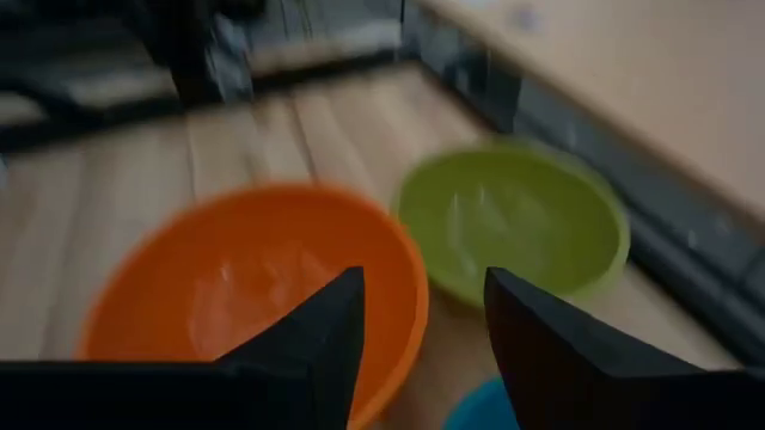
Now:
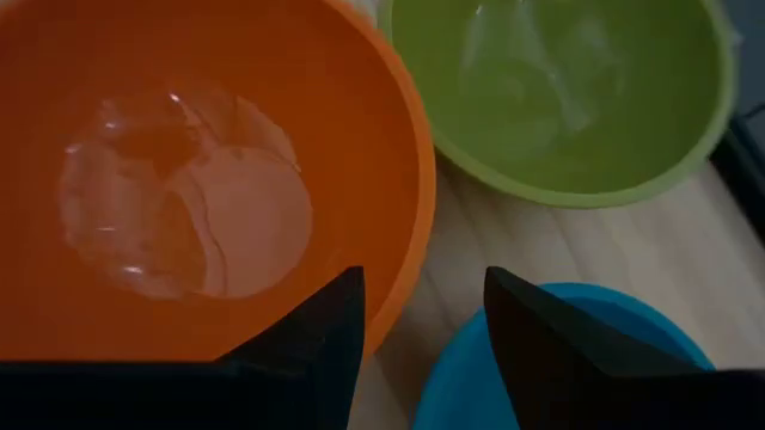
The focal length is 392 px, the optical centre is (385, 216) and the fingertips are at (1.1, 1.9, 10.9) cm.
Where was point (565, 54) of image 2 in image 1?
[518, 220]
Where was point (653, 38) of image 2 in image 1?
[571, 205]
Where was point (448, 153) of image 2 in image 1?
[444, 283]
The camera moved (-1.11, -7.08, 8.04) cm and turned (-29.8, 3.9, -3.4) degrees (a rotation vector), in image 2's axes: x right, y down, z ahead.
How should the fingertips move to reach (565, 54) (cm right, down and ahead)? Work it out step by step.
In image 1: (518, 220)
Lens distortion: small
Without the rotation = (518, 220) rotated by (29.8, -3.9, 3.4) degrees = (510, 8)
Shift in x = 510 - 565 = -55 px
Pixels from centre = 510 - 385 = 125 px
Depth = (focal length * move right - pixels from centre * move ahead) / shift = (392 * (-1.11) - 125 * 8.04) / (-55) = (-435.12 - 1005) / (-55) = -1440.12 / (-55) = 26.2 cm
Right of the camera: about 12.2 cm
Down from the camera: about -11.0 cm
Offset = (right, down, depth) - fingertips = (12.2, -11.0, 26.2) - (1.1, 1.9, 10.9) = (11.1, -12.9, 15.3) cm
Between the fingers? no
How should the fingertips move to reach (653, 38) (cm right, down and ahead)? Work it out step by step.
In image 1: (571, 205)
Lens distortion: small
Without the rotation = (571, 205) rotated by (29.8, -3.9, 3.4) degrees = (572, -6)
Shift in x = 572 - 653 = -81 px
Pixels from centre = 572 - 385 = 187 px
Depth = (focal length * move right - pixels from centre * move ahead) / shift = (392 * (-1.11) - 187 * 8.04) / (-81) = (-435.12 - 1503.48) / (-81) = -1938.6 / (-81) = 23.9 cm
Right of the camera: about 16.6 cm
Down from the camera: about -11.1 cm
Offset = (right, down, depth) - fingertips = (16.6, -11.1, 23.9) - (1.1, 1.9, 10.9) = (15.5, -13.0, 13.0) cm
Between the fingers? no
